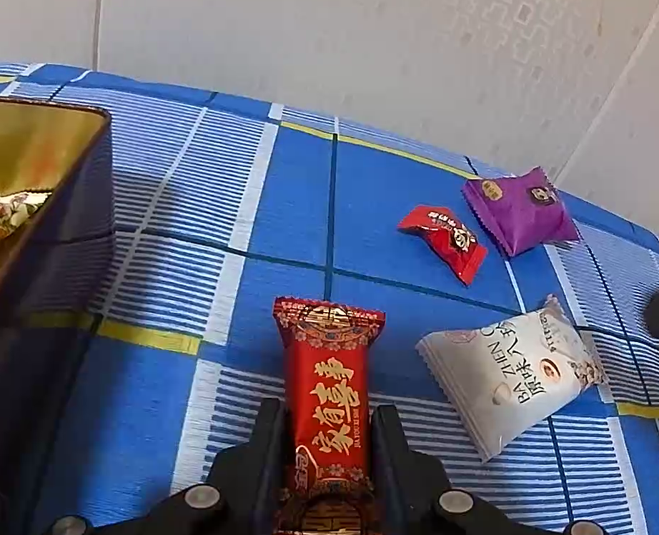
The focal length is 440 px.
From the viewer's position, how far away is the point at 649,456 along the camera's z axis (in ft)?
0.50

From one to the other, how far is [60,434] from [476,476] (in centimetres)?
13.2

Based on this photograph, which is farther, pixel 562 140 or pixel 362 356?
pixel 562 140

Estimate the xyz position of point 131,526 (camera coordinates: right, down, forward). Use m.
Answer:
(-0.039, 0.050, 0.069)

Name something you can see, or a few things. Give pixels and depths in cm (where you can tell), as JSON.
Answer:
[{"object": "small red candy", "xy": [444, 241], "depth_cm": 19.5}, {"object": "blue checked cloth", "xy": [158, 431], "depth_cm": 11.3}, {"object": "red snack bar", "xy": [329, 373], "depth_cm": 11.9}, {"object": "purple packet", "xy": [522, 213], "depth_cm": 21.8}, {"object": "white packet", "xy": [515, 373]}]

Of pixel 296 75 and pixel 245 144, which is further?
pixel 296 75

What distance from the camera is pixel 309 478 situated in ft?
0.33

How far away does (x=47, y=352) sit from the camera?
0.10 meters

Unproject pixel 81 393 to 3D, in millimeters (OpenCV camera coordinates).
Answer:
(-75, 37, 113)

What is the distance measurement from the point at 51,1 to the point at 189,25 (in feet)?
0.38

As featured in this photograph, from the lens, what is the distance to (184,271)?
15.6 cm

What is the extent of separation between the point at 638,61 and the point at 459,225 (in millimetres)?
249

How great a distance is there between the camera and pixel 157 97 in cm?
23.5

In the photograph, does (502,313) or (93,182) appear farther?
(502,313)

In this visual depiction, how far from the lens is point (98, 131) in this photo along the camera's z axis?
0.386ft

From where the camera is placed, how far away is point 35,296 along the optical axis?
0.09 m

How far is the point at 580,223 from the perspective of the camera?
10.95 inches

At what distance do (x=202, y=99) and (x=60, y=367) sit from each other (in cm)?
18.9
